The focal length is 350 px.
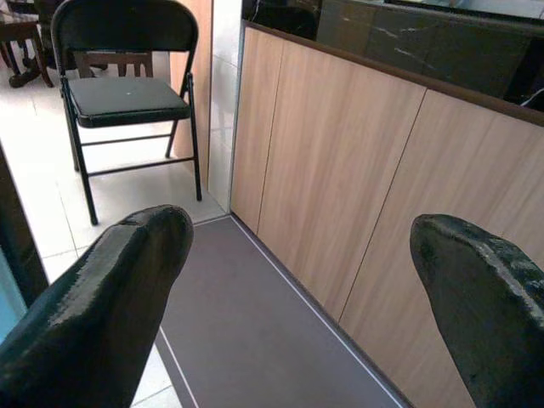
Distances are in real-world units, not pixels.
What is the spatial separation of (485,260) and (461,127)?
638 millimetres

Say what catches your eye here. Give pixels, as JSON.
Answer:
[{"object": "black chair", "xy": [127, 93]}]

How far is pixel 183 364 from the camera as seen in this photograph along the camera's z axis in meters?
0.884

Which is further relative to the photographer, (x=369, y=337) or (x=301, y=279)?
(x=301, y=279)

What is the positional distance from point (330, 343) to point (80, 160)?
97.3cm

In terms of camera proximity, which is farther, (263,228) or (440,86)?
(263,228)

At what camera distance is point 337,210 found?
937 millimetres

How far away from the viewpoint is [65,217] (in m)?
1.283

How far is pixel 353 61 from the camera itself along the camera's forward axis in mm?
775

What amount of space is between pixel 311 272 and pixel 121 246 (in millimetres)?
1067

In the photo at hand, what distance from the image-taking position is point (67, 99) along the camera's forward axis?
1.092 meters

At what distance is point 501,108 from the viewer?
0.559 m

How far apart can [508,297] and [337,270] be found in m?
0.963

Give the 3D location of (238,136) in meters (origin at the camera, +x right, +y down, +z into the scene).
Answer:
(-0.127, -0.238, 1.281)

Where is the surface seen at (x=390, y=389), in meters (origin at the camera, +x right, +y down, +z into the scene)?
(0.310, 0.498, 0.900)

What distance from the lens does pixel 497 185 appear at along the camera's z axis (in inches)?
23.22

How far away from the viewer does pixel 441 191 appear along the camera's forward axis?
67.7cm

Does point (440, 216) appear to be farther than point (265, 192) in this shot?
No
